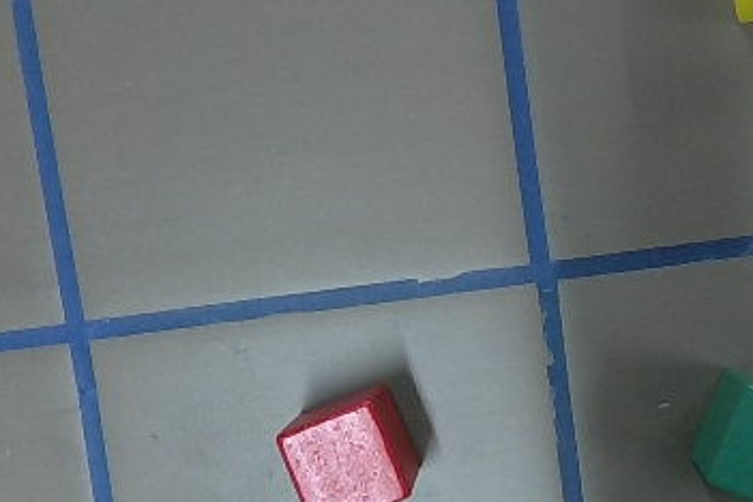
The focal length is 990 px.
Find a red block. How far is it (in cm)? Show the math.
Location: (352, 458)
Edge pixels: (295, 481), (408, 434)
Span in pixels = sqrt((408 - 295)^2 + (481 - 434)^2) = 122 px
Actual span: about 5.9 cm
Depth = focal length * actual span / span in pixels = 990 * 5.9 / 122 = 47.9 cm
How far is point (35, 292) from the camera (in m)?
0.51
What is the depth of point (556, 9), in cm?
48.4
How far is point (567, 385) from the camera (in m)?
0.50
